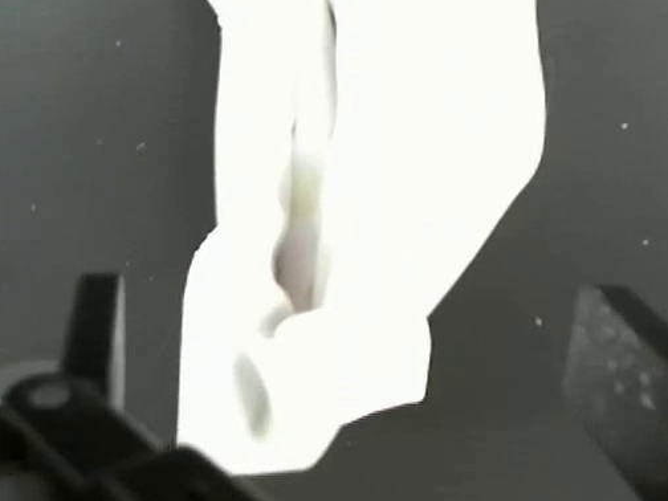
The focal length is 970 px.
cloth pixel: (435, 64)
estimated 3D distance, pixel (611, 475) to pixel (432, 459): 5.0 centimeters.
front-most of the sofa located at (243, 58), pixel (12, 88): Not in frame.
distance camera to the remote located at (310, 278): Not in view.
